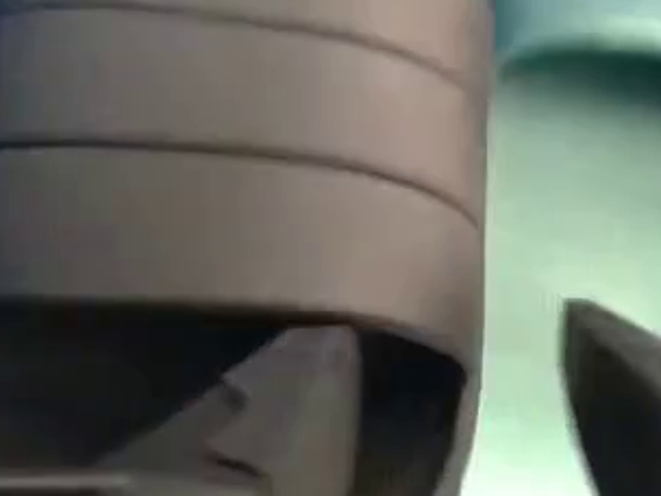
Of the spot at pixel (368, 323) and the spot at pixel (522, 351), the camera is closer to the spot at pixel (368, 323).
The camera depth at the spot at pixel (262, 270) is 95 mm.
Seen from the camera, the spot at pixel (135, 72) lies at a depth of 99 mm.
The distance separating the spot at pixel (368, 323) and the spot at pixel (38, 418) is roughly 57 mm.
The distance separating the spot at pixel (135, 72) and the spot at pixel (262, 270) is roughly 33 mm.
